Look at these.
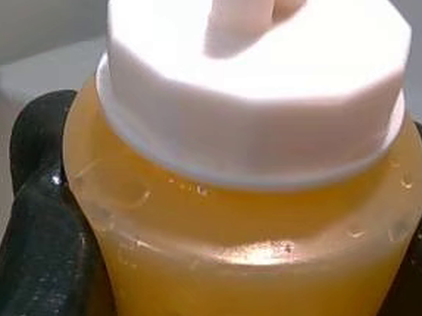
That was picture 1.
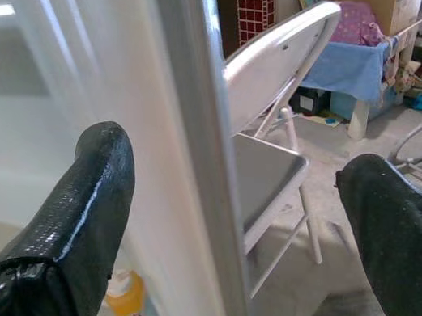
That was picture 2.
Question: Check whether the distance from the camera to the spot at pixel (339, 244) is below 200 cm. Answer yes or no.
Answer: yes

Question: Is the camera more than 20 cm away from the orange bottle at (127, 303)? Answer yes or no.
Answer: yes

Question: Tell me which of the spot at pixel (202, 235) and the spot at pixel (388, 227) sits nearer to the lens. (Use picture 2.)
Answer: The spot at pixel (388, 227) is nearer the lens.

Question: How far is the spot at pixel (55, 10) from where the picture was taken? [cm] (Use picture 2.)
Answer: Its depth is about 19.5 cm.

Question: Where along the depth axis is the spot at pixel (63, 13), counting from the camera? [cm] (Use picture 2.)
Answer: Depth: 19.9 cm.

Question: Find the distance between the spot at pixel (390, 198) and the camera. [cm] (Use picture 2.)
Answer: 7.6 cm.

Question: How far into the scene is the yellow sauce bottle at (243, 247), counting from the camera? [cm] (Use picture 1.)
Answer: 6.0 cm.

